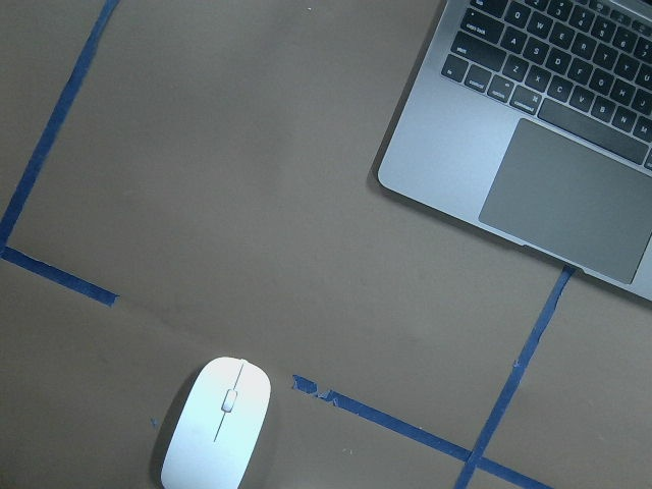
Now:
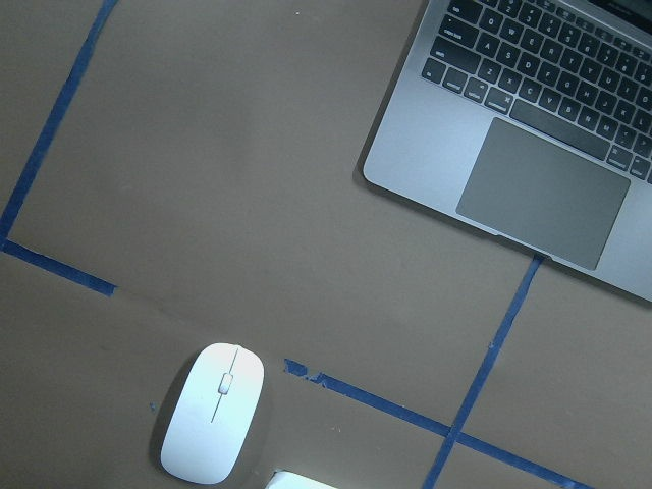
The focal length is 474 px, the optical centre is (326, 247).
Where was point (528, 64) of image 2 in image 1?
[558, 61]
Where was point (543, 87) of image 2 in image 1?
[574, 85]
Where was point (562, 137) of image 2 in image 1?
[595, 139]
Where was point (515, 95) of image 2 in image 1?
[544, 94]
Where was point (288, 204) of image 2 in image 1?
[298, 210]
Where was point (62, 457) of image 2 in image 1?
[60, 474]
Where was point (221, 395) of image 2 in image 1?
[225, 413]
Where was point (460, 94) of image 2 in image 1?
[484, 93]
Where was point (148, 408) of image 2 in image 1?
[149, 424]
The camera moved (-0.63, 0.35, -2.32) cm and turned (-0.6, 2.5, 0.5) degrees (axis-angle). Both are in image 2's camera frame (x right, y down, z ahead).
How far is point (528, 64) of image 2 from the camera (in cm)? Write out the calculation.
Same point in image 1: (558, 61)
Lens distortion: small
Corrected for the turn = (558, 61) rotated by (0.6, -2.5, -0.5) degrees = (532, 57)
Disparity in y = 57 - 64 = -7 px, too small to triangulate
Estimated depth ≈ 39.1 cm
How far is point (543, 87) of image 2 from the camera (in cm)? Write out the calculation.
Same point in image 1: (574, 85)
Lens distortion: small
Corrected for the turn = (574, 85) rotated by (0.6, -2.5, -0.5) degrees = (548, 81)
Disparity in y = 81 - 87 = -6 px, too small to triangulate
Estimated depth ≈ 39.5 cm
